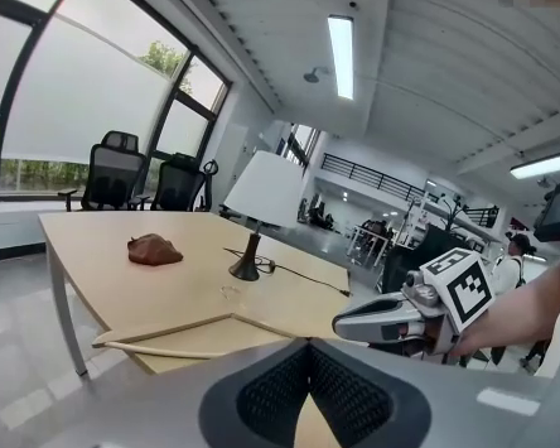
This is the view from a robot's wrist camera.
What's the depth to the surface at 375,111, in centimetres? 262.9cm or so.
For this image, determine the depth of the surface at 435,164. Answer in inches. I'd say 111.5in.
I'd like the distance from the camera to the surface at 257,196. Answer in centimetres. Close to 47.6cm.
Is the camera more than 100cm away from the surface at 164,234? No
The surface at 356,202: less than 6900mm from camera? Yes
